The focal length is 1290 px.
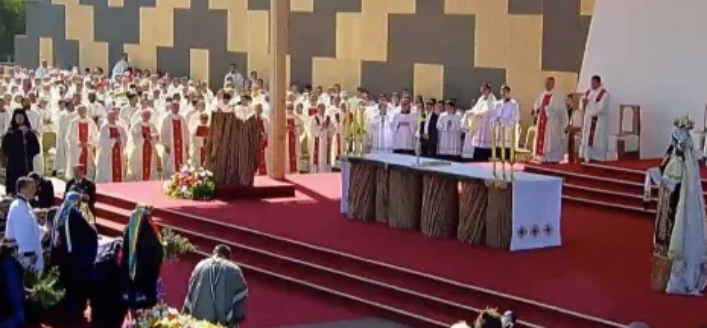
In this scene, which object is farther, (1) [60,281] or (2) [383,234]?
(2) [383,234]

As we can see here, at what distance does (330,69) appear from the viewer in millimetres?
26009

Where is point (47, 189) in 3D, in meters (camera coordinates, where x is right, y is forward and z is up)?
(-3.14, 13.17, -0.26)

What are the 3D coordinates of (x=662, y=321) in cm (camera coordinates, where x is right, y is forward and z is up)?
(224, 947, -114)

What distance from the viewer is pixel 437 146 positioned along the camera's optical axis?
66.5ft

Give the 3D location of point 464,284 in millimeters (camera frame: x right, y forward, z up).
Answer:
(910, 10635, -992)

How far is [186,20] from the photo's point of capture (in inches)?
1196

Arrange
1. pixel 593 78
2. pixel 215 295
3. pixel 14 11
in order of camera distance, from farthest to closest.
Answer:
1. pixel 14 11
2. pixel 593 78
3. pixel 215 295

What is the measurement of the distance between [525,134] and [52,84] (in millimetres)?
9262

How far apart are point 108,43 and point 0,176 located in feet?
46.6

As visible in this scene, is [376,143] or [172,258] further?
[376,143]

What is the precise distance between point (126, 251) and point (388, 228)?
373cm

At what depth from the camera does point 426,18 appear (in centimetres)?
2358

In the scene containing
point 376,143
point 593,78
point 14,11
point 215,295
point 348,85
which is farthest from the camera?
point 14,11

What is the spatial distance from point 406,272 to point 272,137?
598 cm

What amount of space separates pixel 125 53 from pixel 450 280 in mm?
22543

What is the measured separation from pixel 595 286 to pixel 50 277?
438 centimetres

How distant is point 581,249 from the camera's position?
39.7 feet

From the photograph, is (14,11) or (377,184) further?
(14,11)

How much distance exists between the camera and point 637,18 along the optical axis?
17401 mm

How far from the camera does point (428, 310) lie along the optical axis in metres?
10.8

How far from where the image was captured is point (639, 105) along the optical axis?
17264 mm

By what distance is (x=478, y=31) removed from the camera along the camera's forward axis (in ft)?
73.7
